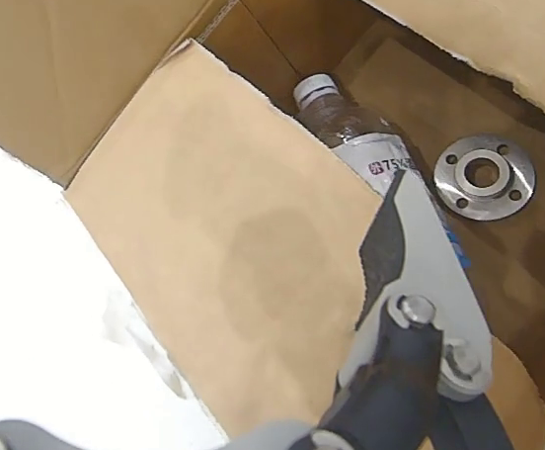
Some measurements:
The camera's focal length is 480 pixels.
More than 10cm between the camera and the bottle seen at x=359, y=139?
yes

does the spot at x=434, y=94 sit further than 20cm away from the lens
yes

For my depth test, please say which of the spot at x=485, y=297 and the spot at x=529, y=9 is the farther object. Use a full sentence.
Ranking the spot at x=485, y=297 and the spot at x=529, y=9 by depth, the farther comes out as the spot at x=485, y=297.

what depth is the spot at x=305, y=213 at
Roughly is fine. Use a full sentence.
Along the camera's viewing axis, the spot at x=305, y=213 is 22cm out.

What's the camera depth reading for the spot at x=231, y=166? Roughly is fine. Use a full sentence.
Measured from the camera, the spot at x=231, y=166 is 23cm away.

What's the distance to the spot at x=232, y=88 from the camera position? Roughly is fine. Use a full sentence.
The spot at x=232, y=88 sits 24cm from the camera.

Tell me the distance from the camera to the spot at x=246, y=169. Roughly is fine. Use a full sentence.
The distance from the camera to the spot at x=246, y=169 is 23cm.

If you measured straight from the spot at x=305, y=213 to the bottle seen at x=359, y=139 with a ruler, what would you get? Roughly is fine. Use a full sentence.
Taking depth into account, the spot at x=305, y=213 and the bottle seen at x=359, y=139 are 11cm apart.

